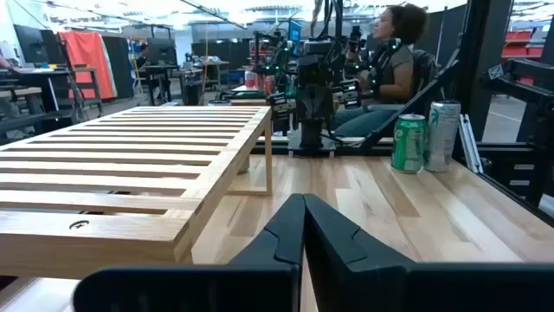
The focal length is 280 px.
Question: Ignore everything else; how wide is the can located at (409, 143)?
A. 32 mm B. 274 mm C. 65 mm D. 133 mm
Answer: C. 65 mm

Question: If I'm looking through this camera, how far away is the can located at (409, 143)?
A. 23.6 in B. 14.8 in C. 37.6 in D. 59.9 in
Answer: A. 23.6 in

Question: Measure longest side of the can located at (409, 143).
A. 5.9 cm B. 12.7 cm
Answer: B. 12.7 cm

